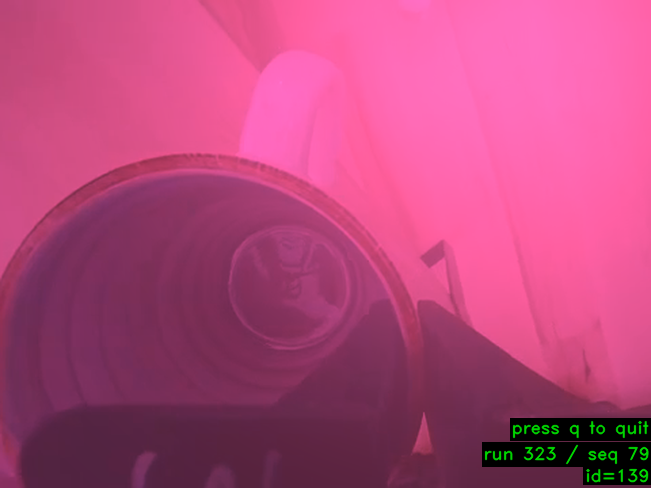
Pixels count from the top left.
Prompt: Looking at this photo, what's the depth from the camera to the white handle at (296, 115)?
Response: 11.0 centimeters

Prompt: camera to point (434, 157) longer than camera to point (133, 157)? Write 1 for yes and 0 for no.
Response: 1

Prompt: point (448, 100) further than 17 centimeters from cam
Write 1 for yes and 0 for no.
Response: 1

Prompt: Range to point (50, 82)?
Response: 19.3 centimeters

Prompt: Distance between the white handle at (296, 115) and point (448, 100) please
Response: 22.0 centimeters

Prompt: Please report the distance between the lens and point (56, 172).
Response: 19.9 centimeters

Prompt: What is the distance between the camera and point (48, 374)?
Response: 10.4 centimeters

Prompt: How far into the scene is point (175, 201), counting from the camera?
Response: 11.2 centimeters

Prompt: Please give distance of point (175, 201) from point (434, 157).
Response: 23.0 centimeters

